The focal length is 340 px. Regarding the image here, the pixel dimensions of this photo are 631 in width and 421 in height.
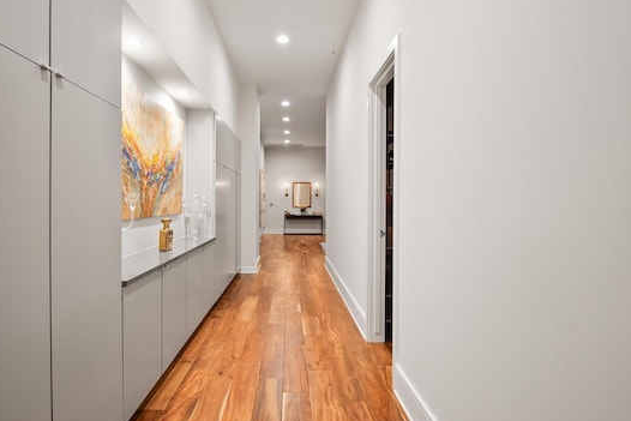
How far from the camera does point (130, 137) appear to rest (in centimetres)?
223

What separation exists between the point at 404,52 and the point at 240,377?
2.32 metres

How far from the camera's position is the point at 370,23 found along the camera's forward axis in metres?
2.92

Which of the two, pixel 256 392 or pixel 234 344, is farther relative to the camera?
pixel 234 344

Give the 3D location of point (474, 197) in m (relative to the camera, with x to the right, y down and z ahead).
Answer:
(0.59, -0.05, 1.32)

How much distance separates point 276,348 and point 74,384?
168 cm

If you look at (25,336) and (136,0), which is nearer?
(25,336)

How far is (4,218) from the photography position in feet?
3.07

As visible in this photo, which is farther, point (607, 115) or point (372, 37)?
point (372, 37)

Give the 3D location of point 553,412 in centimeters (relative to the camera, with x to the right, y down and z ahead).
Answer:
(62, 53, 94)

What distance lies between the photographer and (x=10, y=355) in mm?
963

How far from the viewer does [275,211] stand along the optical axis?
1245 centimetres

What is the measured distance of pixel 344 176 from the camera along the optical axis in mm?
4214

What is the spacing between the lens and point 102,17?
1404 millimetres

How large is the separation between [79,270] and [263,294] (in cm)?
323

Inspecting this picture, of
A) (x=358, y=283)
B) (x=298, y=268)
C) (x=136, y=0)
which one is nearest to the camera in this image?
(x=136, y=0)

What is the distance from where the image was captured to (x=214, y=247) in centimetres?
356

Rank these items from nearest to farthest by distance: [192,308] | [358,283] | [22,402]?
[22,402]
[192,308]
[358,283]

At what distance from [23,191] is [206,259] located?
2315mm

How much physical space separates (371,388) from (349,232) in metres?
1.91

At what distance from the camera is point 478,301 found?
1.30 meters

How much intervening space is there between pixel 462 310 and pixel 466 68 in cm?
96

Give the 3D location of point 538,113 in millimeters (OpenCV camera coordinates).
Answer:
(612, -269, 973)
